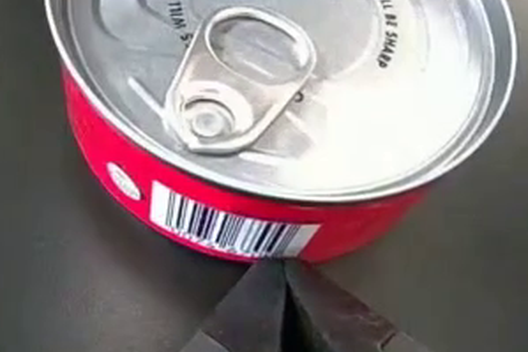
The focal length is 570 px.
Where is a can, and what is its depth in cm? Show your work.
Location: (278, 6)
Opposite edges: (64, 62), (514, 62)
Apparent span = 514 - 64 = 450 px
True span ~ 8.0 cm
Depth = focal length * true span / apparent span = 570 * 8.0 / 450 = 10.1 cm
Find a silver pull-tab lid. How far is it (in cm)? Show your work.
Location: (248, 68)
Opposite edges: (189, 46), (279, 114)
Apparent span = sqrt((279 - 189)**2 + (114 - 46)**2) = 113 px
True span ~ 2.0 cm
Depth = focal length * true span / apparent span = 570 * 2.0 / 113 = 10.1 cm
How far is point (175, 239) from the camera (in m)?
0.11
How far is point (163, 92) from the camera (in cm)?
9.7
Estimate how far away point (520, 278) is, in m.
0.12
